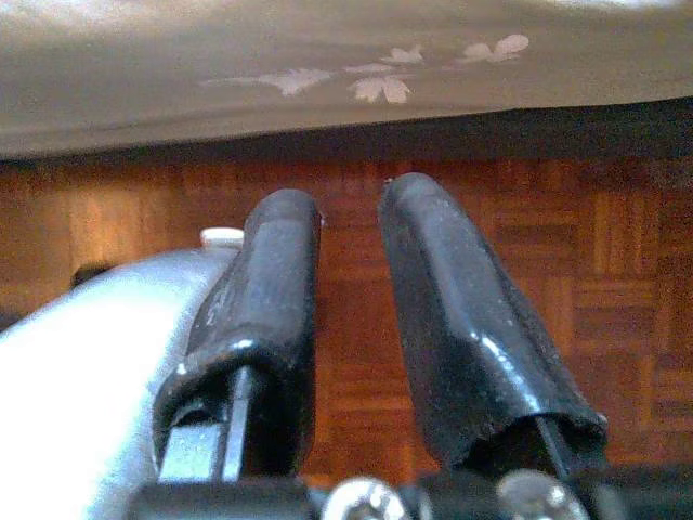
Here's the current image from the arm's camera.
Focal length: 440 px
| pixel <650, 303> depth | 0.735 meters |
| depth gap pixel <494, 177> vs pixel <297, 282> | 0.612 meters |
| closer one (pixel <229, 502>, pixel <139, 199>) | pixel <229, 502> |
